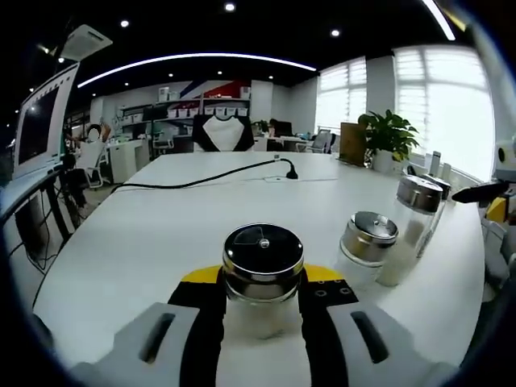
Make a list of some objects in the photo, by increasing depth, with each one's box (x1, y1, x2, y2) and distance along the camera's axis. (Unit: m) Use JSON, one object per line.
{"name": "green potted plant", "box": [358, 110, 419, 173], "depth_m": 0.685}
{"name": "black and white chair", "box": [192, 115, 254, 152], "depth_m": 1.089}
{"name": "gray office chair", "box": [296, 129, 331, 153], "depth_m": 2.623}
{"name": "computer monitor", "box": [274, 121, 293, 137], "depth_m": 3.176}
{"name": "white storage bin", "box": [123, 115, 133, 125], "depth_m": 3.437}
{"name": "white storage bin", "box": [177, 109, 188, 118], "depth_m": 4.116}
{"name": "white storage bin", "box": [215, 107, 226, 116], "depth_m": 4.350}

